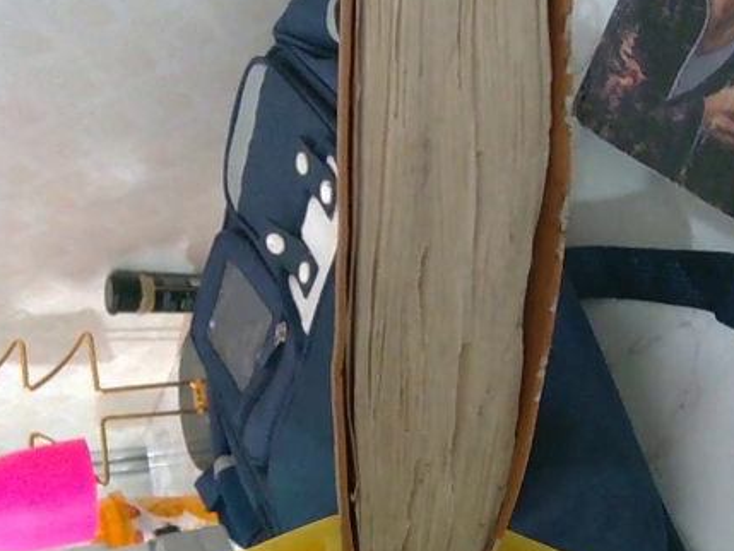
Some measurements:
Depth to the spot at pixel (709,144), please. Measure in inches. 9.0
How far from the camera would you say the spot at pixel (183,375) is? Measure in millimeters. 748
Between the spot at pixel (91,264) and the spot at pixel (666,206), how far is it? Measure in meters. 0.559
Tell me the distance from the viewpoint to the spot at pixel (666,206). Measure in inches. 10.2
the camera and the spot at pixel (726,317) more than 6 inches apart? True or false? true
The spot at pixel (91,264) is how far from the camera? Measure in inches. 26.2
